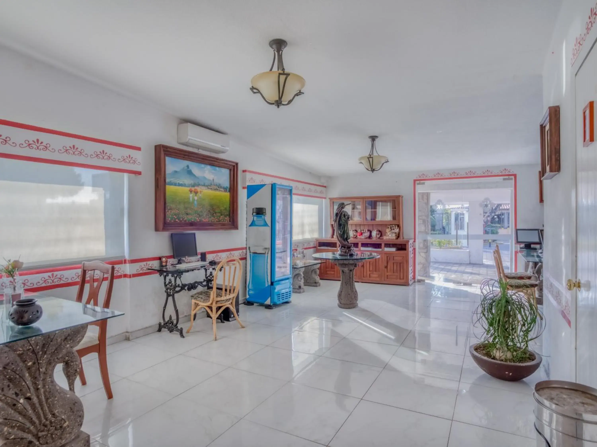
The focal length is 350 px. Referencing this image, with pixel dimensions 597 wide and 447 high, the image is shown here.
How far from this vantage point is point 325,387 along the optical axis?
9.50ft

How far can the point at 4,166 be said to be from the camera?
124 inches

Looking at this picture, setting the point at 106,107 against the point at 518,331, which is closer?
the point at 518,331

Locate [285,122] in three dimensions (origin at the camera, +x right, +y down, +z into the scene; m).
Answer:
(-0.18, -1.41, 4.84)

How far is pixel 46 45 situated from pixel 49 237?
1.77m

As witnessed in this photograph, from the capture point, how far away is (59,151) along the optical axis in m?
3.37

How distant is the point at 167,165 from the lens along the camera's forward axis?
176 inches

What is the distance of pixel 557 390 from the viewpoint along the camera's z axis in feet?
4.83

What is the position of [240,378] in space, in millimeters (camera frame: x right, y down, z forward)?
(-515, 1371, 3072)

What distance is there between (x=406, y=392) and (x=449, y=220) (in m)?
6.86

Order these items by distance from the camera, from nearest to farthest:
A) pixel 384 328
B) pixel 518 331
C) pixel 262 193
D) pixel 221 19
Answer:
pixel 221 19 → pixel 518 331 → pixel 384 328 → pixel 262 193

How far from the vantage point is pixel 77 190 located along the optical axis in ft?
12.2

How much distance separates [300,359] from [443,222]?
653cm

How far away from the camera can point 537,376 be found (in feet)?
10.2

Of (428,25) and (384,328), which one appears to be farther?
(384,328)

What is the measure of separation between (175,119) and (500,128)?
453 centimetres

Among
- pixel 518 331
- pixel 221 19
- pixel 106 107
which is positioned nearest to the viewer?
pixel 221 19

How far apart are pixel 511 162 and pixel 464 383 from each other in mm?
5827

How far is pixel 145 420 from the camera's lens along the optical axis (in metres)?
2.42

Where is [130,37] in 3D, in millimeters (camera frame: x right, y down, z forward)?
(-1322, -1469, 2732)

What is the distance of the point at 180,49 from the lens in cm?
290

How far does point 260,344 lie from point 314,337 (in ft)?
2.17

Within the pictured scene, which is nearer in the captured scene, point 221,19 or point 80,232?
point 221,19
